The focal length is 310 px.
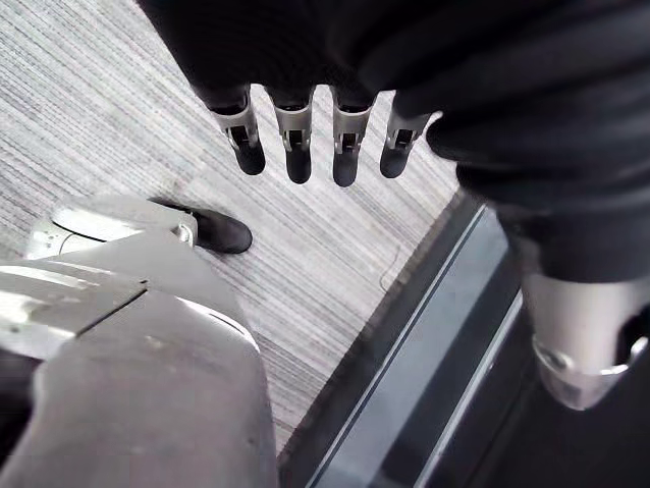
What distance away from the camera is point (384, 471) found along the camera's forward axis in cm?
53.8

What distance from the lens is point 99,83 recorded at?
0.512 metres

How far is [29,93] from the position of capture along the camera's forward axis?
0.485 metres

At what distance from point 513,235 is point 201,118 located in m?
0.590

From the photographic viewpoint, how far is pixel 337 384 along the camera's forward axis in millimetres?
646

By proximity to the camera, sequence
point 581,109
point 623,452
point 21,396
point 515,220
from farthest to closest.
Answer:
point 623,452 > point 21,396 > point 515,220 > point 581,109

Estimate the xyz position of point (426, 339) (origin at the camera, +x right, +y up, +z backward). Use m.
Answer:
(0.189, -0.178, -0.568)

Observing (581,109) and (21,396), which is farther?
(21,396)

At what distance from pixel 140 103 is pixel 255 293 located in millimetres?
374

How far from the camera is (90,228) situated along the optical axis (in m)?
0.263

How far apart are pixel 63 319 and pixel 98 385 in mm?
38

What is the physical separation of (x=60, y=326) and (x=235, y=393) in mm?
59

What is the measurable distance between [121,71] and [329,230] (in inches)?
17.14

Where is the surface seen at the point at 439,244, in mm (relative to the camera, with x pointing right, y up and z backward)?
(252, 0, -675)

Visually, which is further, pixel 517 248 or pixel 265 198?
pixel 265 198

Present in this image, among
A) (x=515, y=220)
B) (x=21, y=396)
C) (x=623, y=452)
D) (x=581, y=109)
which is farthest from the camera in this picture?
(x=623, y=452)

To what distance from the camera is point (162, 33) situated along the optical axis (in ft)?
0.233

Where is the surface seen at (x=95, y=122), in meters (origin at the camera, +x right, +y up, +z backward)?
(-0.363, 0.191, -0.512)

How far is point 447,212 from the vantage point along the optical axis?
730mm

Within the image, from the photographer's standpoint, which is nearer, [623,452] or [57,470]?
[57,470]

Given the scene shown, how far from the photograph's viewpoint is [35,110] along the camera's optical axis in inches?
19.22

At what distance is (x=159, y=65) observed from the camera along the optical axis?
536 mm

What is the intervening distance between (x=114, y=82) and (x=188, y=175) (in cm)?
17.6
